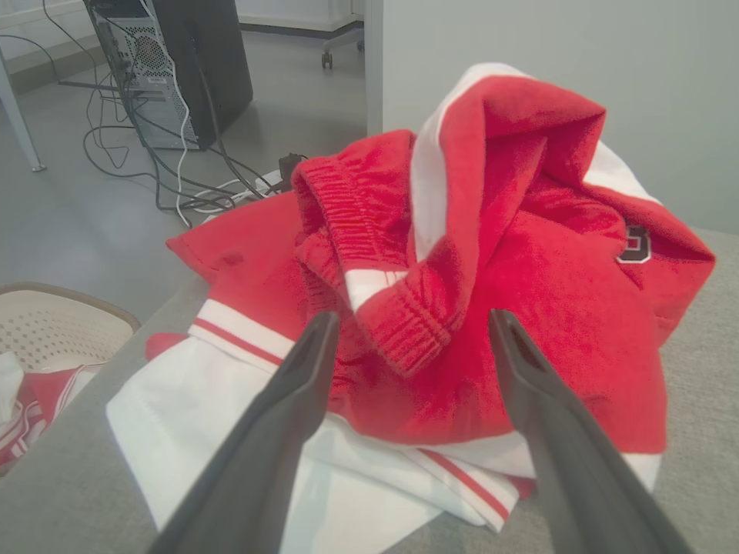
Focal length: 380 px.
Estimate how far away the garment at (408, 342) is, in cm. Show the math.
Physical size ≈ 16.1 cm
Edge pixels: (305, 162), (508, 516)
Apparent size = √((508 − 305)² + (516 − 162)²) = 408 px
Distance = focal length × physical size / apparent size = 380 × 16.1 / 408 = 15.0 cm
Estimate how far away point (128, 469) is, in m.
0.163
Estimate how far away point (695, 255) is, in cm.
16.9
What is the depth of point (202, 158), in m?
1.186
